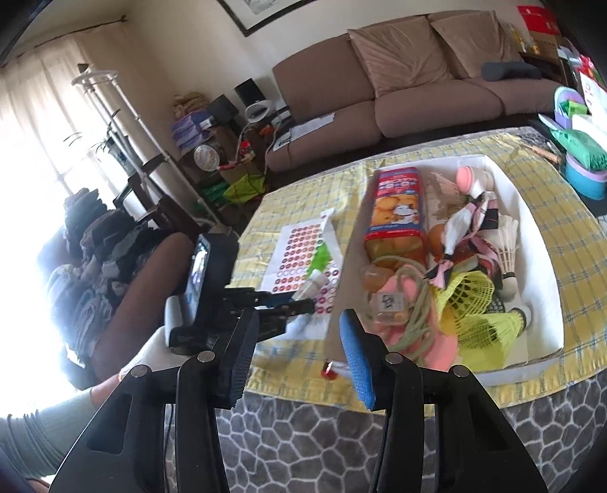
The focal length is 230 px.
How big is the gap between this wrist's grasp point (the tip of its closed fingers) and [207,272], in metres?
0.105

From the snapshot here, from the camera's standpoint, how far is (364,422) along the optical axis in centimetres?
17.5

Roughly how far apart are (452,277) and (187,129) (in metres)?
2.008

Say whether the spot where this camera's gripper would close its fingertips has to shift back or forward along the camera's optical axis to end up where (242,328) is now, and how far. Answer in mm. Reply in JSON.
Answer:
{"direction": "back", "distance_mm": 33}

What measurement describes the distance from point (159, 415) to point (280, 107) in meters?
1.955

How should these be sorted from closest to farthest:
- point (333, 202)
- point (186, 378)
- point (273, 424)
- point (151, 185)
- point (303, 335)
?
point (186, 378)
point (273, 424)
point (303, 335)
point (333, 202)
point (151, 185)

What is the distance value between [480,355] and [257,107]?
144.5 centimetres

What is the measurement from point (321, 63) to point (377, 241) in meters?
1.545

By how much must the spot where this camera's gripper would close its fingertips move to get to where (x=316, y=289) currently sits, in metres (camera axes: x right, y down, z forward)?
(0.024, 0.014, 0.185)

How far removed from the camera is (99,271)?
2.346ft

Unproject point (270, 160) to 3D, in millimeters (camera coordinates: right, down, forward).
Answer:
(-144, -480, 1150)

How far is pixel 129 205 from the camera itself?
1.174 m

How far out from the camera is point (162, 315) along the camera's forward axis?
0.741 m

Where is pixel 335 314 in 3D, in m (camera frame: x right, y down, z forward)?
(0.034, 0.056, 0.203)

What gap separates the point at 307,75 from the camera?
1.253 metres

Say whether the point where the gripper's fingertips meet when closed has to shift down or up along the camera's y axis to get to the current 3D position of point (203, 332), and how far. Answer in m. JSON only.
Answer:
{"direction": "down", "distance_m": 0.039}

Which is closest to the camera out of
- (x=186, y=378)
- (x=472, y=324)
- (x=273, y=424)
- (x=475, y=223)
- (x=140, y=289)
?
(x=186, y=378)

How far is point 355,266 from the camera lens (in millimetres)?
246

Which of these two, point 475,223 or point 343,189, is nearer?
point 475,223

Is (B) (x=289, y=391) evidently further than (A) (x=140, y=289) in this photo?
No

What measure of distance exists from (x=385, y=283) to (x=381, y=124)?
3.003 feet

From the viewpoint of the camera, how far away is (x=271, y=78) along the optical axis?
1.432 metres

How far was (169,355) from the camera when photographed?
190 mm

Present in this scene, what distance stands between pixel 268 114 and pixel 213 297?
1.318 metres

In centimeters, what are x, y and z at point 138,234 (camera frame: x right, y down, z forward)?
(-70.3, -7.9, 85.2)

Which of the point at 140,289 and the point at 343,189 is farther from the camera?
the point at 140,289

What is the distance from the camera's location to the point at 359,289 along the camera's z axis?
238 millimetres
